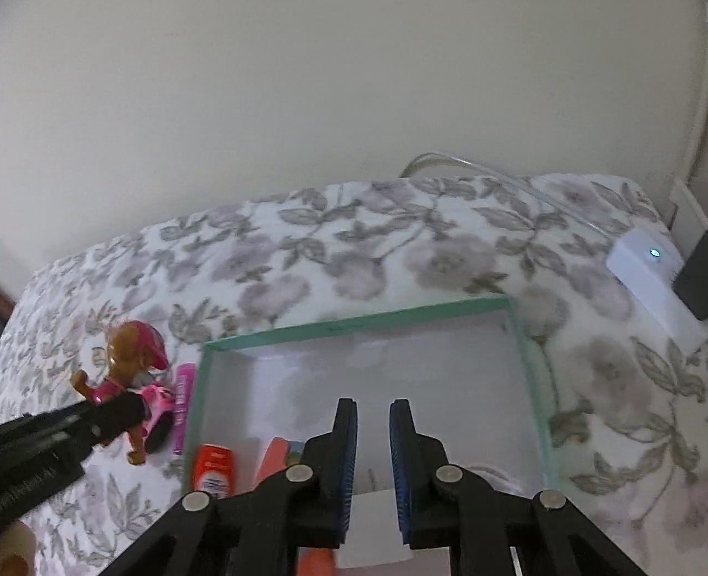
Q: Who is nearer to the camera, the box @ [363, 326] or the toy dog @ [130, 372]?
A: the toy dog
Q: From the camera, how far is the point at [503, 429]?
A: 7.2 inches
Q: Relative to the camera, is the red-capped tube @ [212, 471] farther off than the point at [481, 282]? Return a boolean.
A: false
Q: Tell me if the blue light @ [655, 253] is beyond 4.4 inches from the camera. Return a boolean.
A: true
